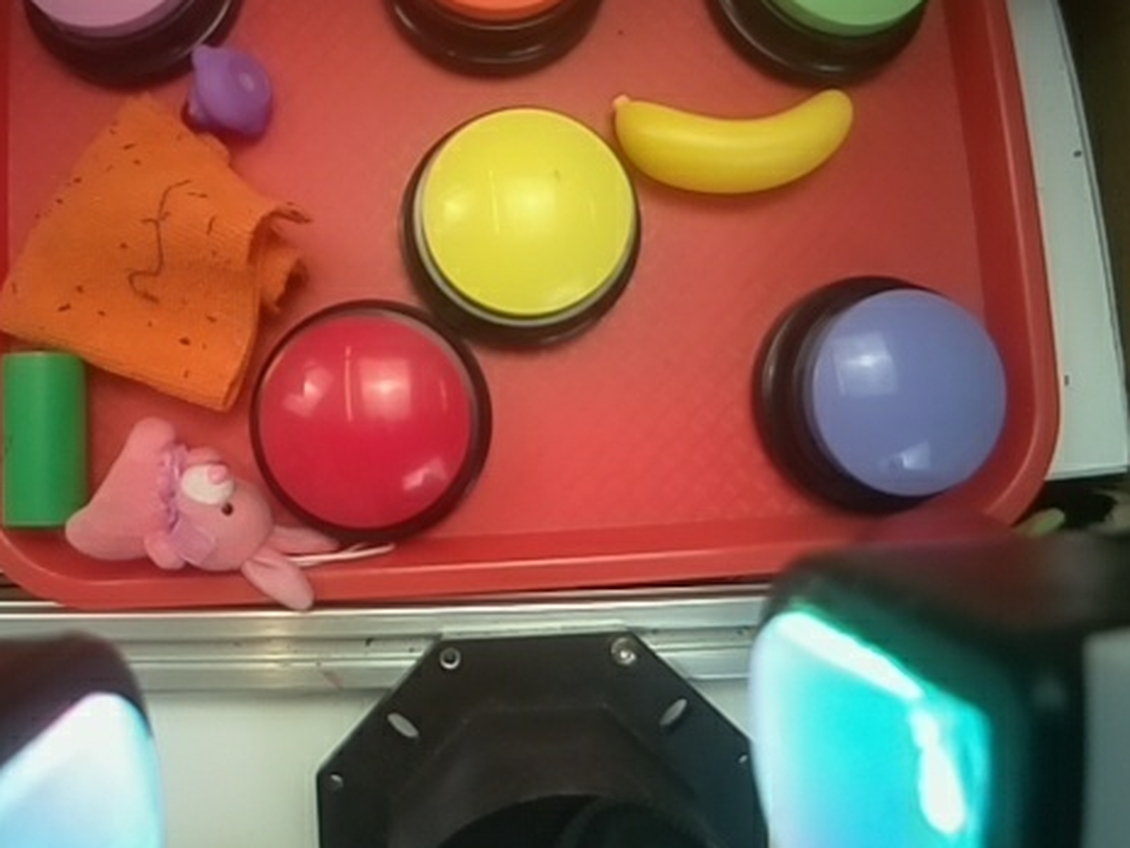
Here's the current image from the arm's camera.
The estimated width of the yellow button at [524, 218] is 8 centimeters.
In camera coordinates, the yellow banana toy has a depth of 28 centimeters.
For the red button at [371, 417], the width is 8 centimeters.
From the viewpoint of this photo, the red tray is 30 centimeters away.
